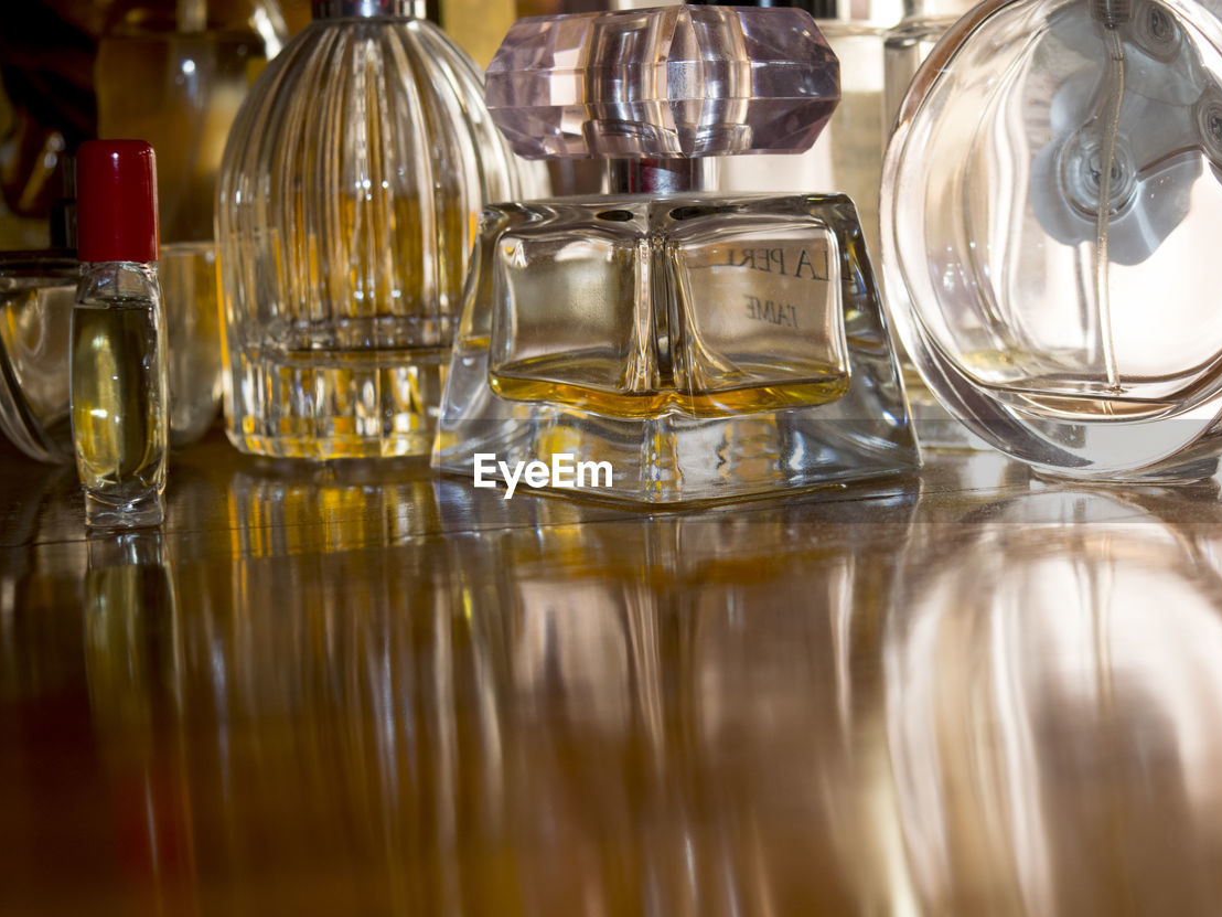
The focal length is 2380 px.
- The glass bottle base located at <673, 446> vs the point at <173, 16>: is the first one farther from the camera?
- No
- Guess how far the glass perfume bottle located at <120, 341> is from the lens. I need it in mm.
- Maybe 334 mm.
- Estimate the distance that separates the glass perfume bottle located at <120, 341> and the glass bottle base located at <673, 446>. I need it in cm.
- ~7.9 cm
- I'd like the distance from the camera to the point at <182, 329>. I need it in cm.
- About 40.3 cm.
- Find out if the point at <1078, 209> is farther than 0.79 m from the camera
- No
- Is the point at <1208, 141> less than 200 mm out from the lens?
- No
